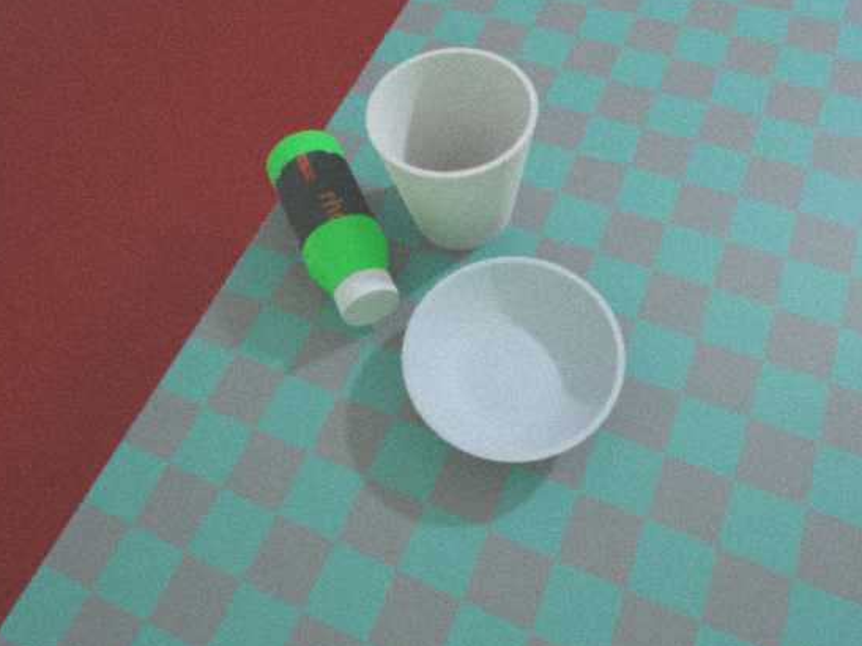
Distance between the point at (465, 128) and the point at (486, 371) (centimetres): 13.5 centimetres
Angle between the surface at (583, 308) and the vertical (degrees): 32°
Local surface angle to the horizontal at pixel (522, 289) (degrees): 51°
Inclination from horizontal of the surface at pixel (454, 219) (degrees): 81°
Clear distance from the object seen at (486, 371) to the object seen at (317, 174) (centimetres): 1.5 centimetres
